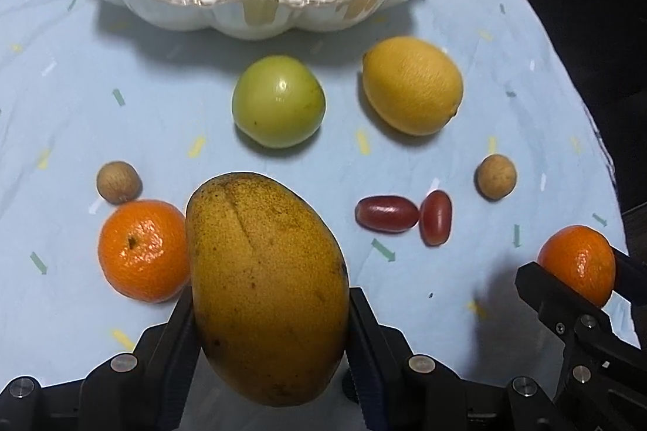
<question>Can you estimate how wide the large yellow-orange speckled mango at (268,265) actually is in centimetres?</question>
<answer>4.5 centimetres</answer>
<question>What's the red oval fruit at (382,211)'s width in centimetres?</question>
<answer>1.9 centimetres</answer>
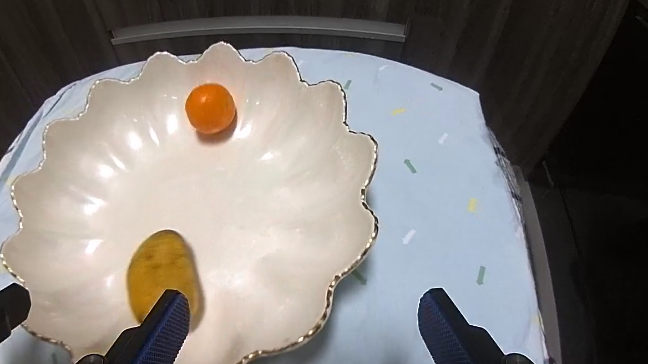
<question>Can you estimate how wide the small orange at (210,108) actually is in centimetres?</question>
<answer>4.2 centimetres</answer>
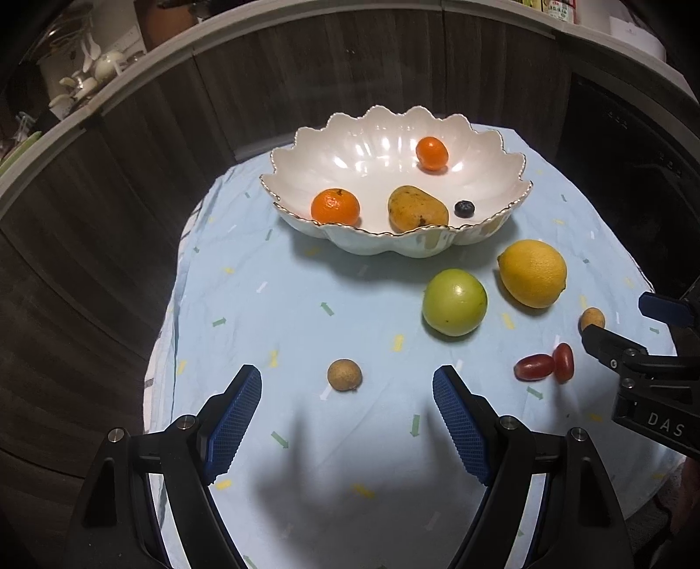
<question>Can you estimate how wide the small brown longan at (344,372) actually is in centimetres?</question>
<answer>2.3 centimetres</answer>
